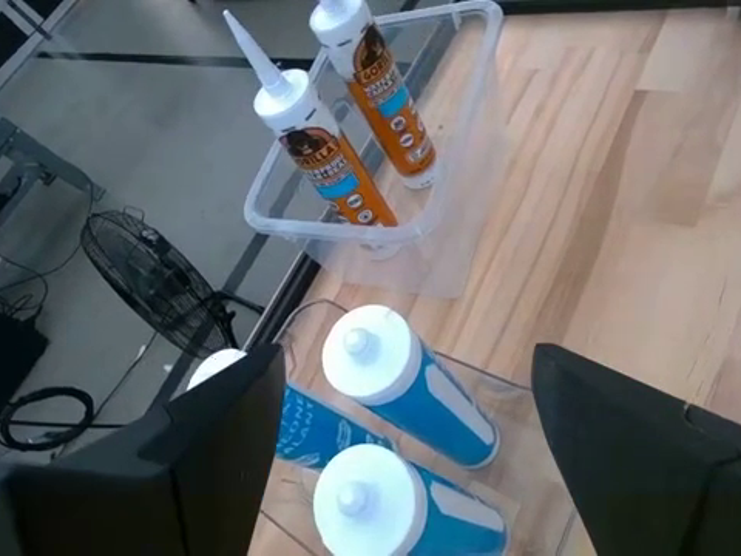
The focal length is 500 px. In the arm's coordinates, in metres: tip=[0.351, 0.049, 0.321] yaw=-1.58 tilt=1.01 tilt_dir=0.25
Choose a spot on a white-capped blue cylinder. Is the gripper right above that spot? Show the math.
White-capped blue cylinder: pixel (382, 365)
Going straight down, the gripper lands at: (556, 548)
Gap right in the image: about -0.047 m
Gap up in the image: about 0.056 m
Image right, in the arm's axes = (cos(yaw), sin(yaw)) = (cos(-1.58), sin(-1.58)) = (-0.009, -1.000)
Image up, in the arm's axes = (-sin(yaw), cos(yaw)) = (1.000, -0.009)
Move = gap right * image right + gap up * image up = -0.047 * (-0.009, -1.000) + 0.056 * (1.000, -0.009) = (0.056, 0.046) m
Goal = tip + move = (0.351, 0.049) + (0.056, 0.046) = (0.407, 0.095) m
Length of the move = sqrt(0.056^2 + 0.046^2) = 0.072 m
Lined up (within 0.02 m)? 0.072 >= 0.02, so no
